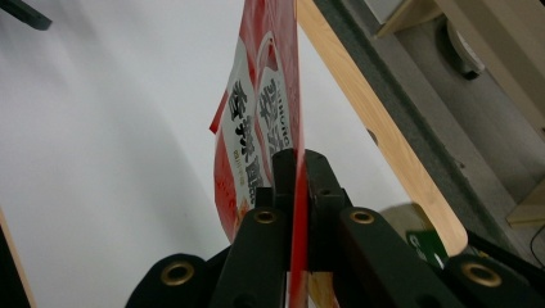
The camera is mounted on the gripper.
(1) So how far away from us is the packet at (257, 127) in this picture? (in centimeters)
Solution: That's 16.1 centimetres.
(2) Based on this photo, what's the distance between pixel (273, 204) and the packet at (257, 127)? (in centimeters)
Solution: roughly 8.3 centimetres
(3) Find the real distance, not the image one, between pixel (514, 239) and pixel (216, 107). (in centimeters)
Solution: Around 158.9 centimetres, point to point.
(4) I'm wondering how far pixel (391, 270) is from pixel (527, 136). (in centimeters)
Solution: 213.3 centimetres
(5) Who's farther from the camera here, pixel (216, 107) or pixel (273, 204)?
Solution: pixel (216, 107)
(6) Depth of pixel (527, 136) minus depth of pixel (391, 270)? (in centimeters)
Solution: Something like 155.2 centimetres.
